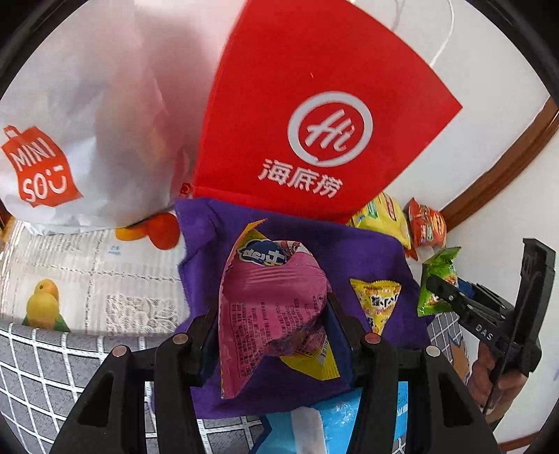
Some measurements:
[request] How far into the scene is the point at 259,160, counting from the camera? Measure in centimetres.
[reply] It's about 20cm away.
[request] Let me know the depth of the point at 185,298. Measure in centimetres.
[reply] 20cm.
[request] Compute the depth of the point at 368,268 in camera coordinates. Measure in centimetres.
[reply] Looks like 32cm.
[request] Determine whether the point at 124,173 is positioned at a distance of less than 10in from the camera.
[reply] yep
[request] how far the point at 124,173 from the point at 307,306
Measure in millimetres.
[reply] 174mm or so.
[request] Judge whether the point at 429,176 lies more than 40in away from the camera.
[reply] nope
